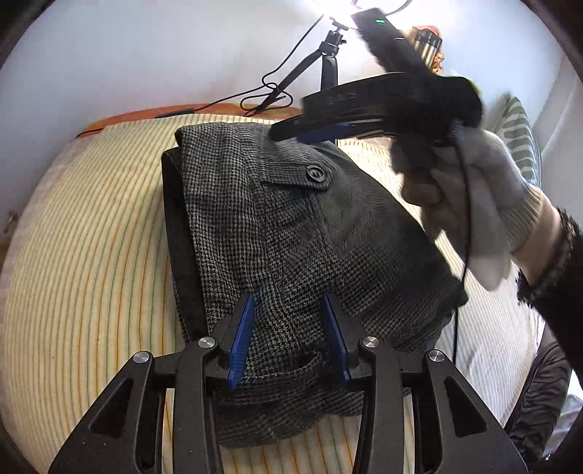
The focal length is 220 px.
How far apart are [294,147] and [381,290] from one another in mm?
137

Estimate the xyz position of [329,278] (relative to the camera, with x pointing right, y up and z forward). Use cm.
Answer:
(2.4, -2.0, 12.5)

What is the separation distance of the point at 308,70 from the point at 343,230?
0.371 metres

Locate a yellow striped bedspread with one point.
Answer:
(91, 255)

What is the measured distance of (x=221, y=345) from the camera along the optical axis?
0.251ft

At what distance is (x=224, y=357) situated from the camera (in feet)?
0.235

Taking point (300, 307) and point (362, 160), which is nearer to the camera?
point (300, 307)

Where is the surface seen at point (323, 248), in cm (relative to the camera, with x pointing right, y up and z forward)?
(2.2, -0.4, 13.5)

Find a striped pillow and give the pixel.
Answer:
(521,139)

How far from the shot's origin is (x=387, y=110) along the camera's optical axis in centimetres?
10.3

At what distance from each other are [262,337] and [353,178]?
0.153m

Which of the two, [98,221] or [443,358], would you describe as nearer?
[443,358]

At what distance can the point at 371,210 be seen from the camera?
0.545 feet

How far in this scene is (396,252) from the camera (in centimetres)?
14.7

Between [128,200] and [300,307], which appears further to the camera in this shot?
[128,200]

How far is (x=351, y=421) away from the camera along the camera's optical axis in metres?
0.106

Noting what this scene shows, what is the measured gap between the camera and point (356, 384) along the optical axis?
0.065 meters

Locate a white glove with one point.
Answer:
[485, 204]

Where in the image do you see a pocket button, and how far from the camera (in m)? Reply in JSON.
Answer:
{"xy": [315, 173], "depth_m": 0.167}

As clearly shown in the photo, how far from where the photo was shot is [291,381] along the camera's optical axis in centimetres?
9.2

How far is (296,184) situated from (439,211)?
0.352 feet
